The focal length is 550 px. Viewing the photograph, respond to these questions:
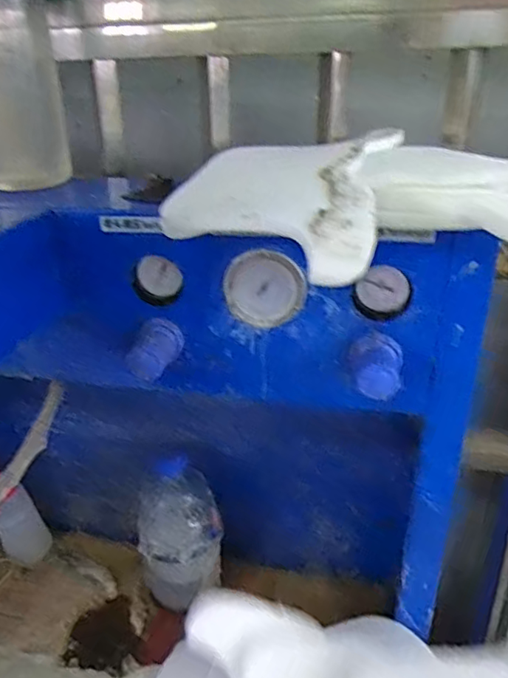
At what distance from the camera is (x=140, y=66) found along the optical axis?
538 mm

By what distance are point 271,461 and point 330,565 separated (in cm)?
15.4

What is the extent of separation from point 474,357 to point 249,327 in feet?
0.522

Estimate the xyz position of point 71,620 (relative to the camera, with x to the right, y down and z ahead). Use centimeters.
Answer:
(-19.5, 30.0, 59.8)

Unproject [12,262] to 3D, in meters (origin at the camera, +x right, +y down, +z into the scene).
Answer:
(-0.163, -0.052, 0.362)

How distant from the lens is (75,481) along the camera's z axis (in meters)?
0.674

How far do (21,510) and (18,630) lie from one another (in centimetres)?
12.0

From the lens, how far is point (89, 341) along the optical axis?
0.464m

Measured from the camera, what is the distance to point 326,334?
40.8cm

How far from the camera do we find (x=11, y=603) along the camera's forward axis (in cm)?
61.3

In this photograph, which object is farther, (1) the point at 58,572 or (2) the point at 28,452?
(1) the point at 58,572

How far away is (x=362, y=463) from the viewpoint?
1.928ft

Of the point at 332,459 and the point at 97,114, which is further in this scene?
the point at 332,459

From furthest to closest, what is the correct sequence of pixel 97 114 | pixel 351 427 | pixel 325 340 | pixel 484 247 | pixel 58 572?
pixel 58 572 → pixel 351 427 → pixel 97 114 → pixel 325 340 → pixel 484 247

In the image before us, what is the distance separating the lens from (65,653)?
1.855 ft

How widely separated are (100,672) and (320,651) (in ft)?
1.056

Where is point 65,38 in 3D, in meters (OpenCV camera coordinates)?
(-0.157, -0.250, 0.437)

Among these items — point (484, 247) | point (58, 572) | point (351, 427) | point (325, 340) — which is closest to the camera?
point (484, 247)

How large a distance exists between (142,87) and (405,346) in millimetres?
379

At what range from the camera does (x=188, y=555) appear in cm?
57.2

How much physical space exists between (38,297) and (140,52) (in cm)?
22.9

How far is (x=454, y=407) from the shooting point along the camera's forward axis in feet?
1.362

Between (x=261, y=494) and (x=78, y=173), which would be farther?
(x=261, y=494)
